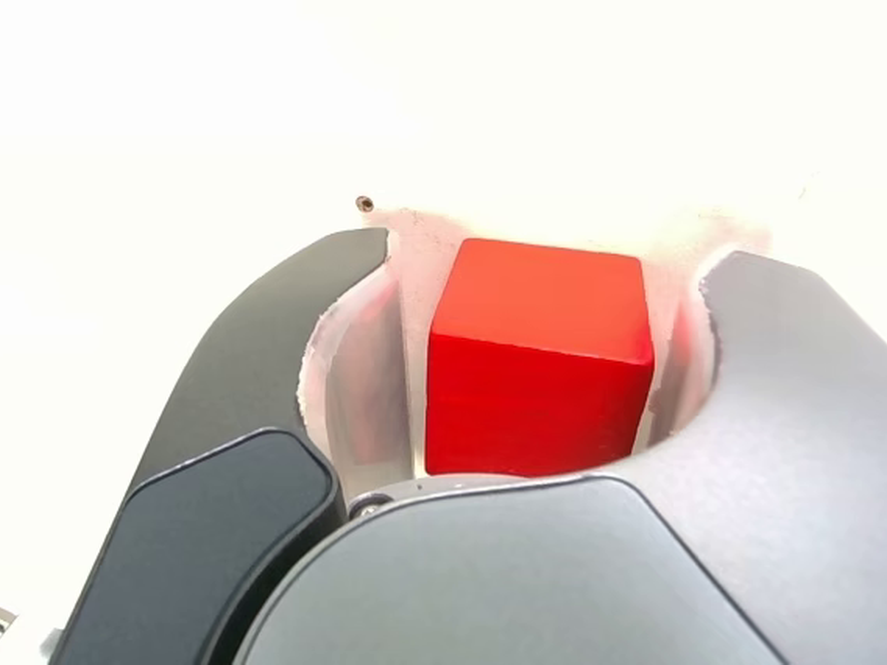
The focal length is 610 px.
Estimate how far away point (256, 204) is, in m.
0.156
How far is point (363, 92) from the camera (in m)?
0.133
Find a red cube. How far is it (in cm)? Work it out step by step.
Position in the image: (540, 354)
Opposite edges: (427, 355), (653, 363)
Size in the image = √((653 − 427)² + (363 − 355)²) = 226 px
True size ≈ 3.9 cm
Distance from the camera = focal length × true size ÷ size in the image = 610 × 3.9 ÷ 226 = 10.5 cm
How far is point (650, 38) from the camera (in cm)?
11.3
